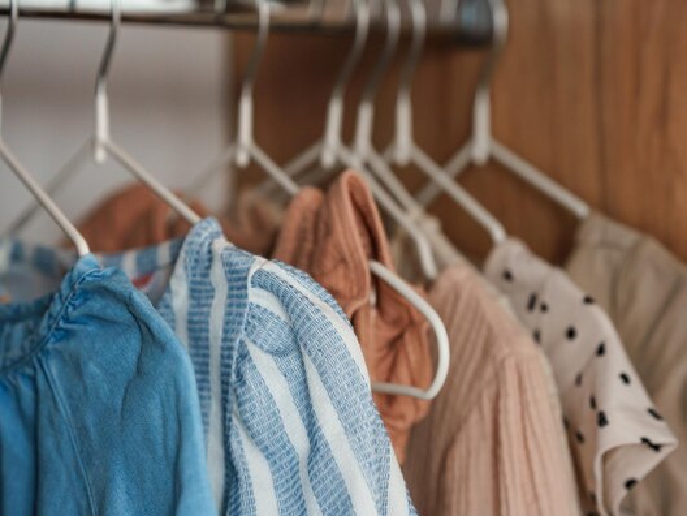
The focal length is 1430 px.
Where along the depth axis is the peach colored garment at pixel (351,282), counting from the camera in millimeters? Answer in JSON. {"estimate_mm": 775}
